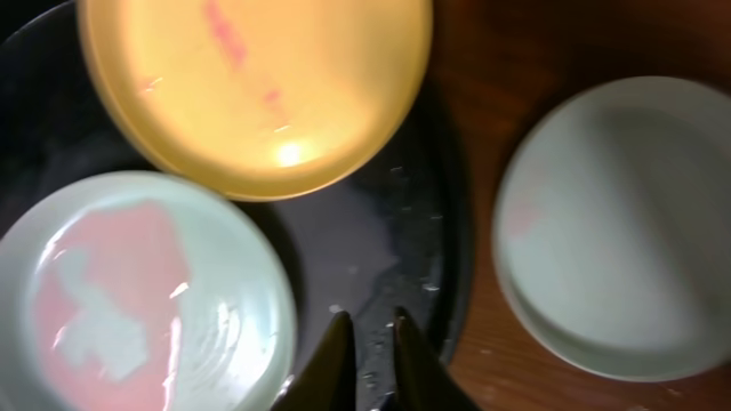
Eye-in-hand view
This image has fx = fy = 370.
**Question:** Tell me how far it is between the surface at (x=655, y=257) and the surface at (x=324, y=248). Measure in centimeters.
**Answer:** around 21.7 cm

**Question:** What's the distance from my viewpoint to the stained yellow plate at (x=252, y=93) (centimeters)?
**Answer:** around 23.0 cm

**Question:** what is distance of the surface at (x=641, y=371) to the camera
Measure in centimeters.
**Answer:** around 23.9 cm

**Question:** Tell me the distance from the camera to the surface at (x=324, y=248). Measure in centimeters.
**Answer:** around 23.7 cm

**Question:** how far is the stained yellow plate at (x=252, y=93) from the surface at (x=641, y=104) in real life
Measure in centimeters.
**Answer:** around 24.6 cm

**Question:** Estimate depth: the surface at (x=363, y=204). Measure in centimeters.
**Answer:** around 23.6 cm

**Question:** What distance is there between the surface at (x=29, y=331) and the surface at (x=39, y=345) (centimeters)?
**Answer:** around 1.1 cm

